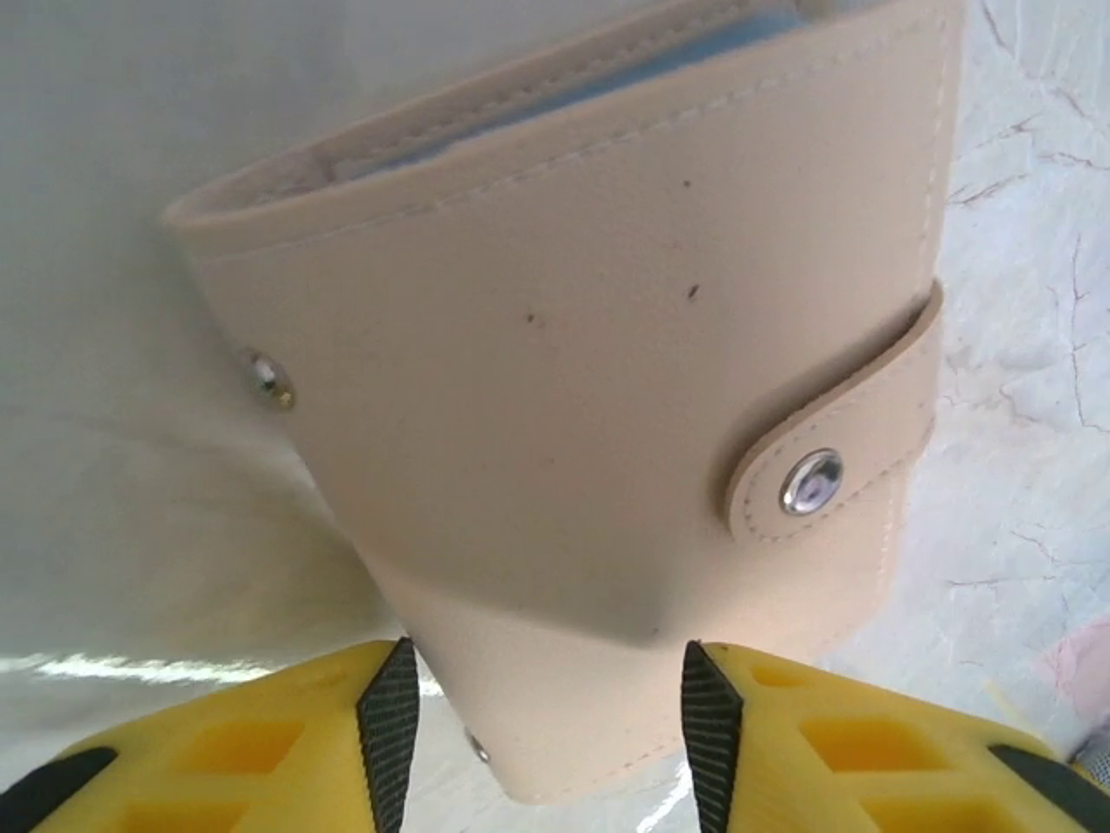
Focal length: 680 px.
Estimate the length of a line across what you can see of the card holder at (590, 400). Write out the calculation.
Real size ~ 7.7 cm
Edge pixels: (336, 517), (941, 222)
Size in the image = sqrt((941 - 336)**2 + (517 - 222)**2) = 673 px
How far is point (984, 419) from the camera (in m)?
0.14
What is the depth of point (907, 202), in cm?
7.4
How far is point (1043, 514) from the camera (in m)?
0.18
